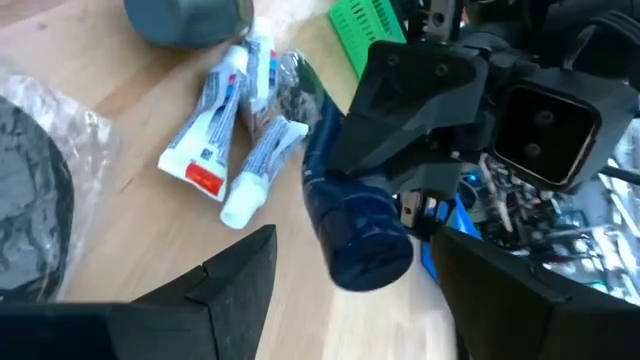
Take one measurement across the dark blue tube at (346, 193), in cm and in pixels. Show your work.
Actual size ≈ 3.3 cm
Edge pixels: (307, 209), (385, 178)
Size in the image = √((385 − 307)² + (209 − 178)²) = 84 px
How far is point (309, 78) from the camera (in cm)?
29.9
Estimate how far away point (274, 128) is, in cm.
20.3
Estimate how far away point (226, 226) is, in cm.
18.1
